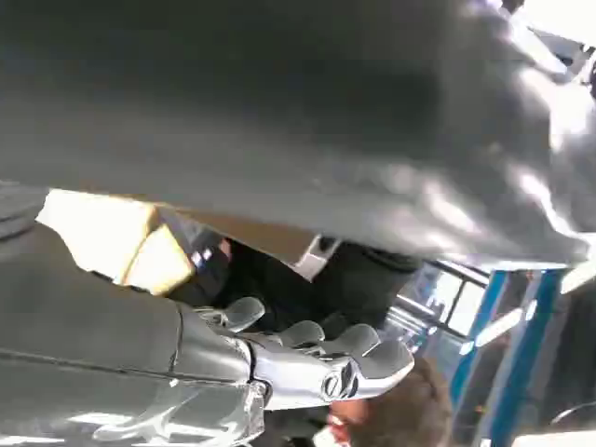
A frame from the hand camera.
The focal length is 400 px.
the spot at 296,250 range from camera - 0.448 meters
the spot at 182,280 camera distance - 0.785 meters
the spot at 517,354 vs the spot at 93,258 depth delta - 3.072 meters
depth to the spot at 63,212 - 0.499 meters
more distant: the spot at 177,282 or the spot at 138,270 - the spot at 177,282
